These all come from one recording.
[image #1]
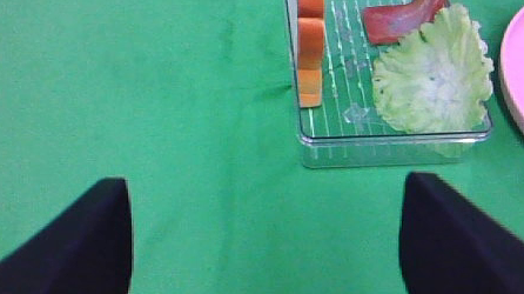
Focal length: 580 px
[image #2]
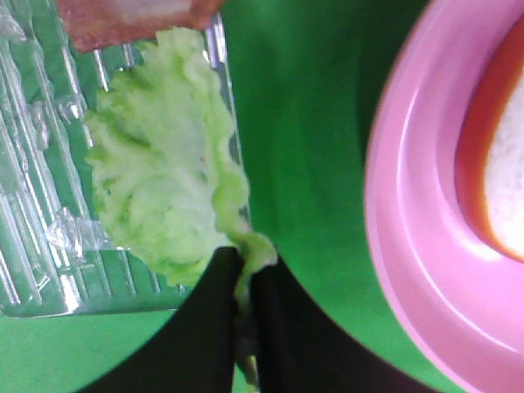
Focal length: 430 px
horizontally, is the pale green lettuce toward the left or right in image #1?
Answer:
right
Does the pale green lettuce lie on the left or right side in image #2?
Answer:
left
